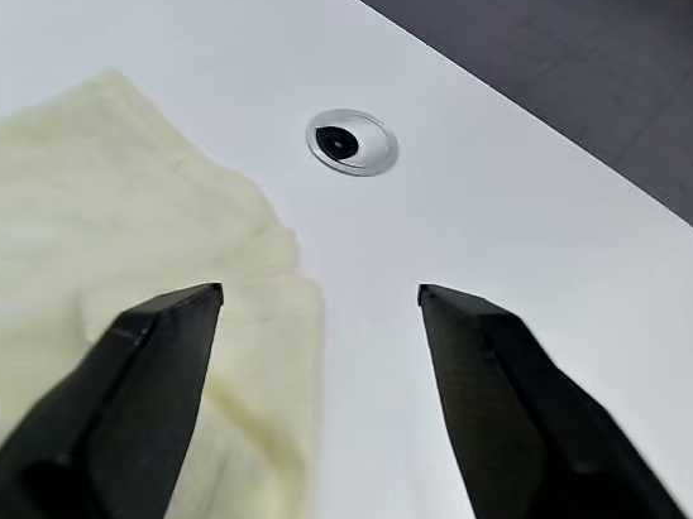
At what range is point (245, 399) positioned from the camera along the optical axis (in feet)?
0.487

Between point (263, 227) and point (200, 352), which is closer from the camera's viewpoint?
point (200, 352)

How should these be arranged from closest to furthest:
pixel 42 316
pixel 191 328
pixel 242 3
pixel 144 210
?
pixel 191 328 < pixel 42 316 < pixel 144 210 < pixel 242 3

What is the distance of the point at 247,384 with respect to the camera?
152mm

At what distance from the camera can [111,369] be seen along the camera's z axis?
0.190ft

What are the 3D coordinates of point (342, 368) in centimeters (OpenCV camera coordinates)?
(-0.2, 4.7, 16.6)

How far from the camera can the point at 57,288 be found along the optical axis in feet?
0.479

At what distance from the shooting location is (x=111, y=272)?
15.7cm

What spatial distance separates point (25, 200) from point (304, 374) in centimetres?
14.5

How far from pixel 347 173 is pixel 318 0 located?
0.551ft

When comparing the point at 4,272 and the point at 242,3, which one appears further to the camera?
the point at 242,3

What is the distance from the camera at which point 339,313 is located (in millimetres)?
180

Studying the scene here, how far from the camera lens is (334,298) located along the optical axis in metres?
0.183

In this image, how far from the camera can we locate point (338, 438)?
0.494 ft

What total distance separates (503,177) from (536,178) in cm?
2.4

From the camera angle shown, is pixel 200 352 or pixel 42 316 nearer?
pixel 200 352

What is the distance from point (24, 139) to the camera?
18.1cm

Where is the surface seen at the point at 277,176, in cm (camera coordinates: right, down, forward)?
(-3.9, -4.7, 21.3)

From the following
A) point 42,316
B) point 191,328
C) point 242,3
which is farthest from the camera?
point 242,3

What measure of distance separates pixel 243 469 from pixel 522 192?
22.2 cm

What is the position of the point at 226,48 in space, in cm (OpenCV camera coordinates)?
(-8.0, -14.0, 25.5)

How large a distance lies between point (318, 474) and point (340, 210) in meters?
0.130

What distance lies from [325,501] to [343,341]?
0.204 ft
